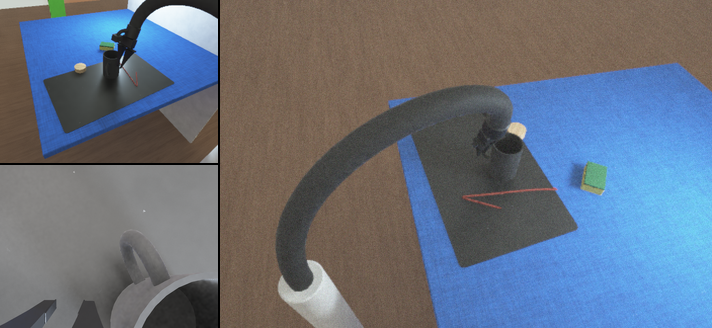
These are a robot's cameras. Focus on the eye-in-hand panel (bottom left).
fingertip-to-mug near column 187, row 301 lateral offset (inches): right 3.5
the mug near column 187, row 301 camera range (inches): 7.9
